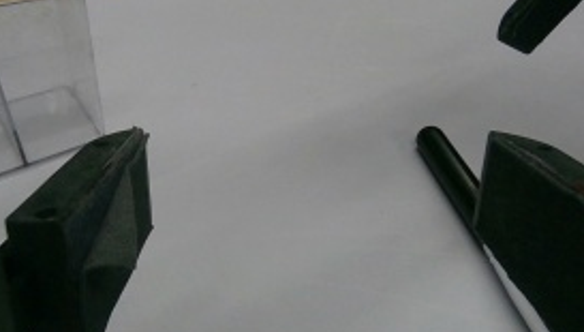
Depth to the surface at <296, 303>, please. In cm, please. 19.5cm
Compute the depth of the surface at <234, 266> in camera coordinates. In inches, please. 8.0in
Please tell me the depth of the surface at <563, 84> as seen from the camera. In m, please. 0.357m
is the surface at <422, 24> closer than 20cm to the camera no
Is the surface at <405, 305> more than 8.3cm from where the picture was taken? yes
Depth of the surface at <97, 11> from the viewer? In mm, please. 338mm
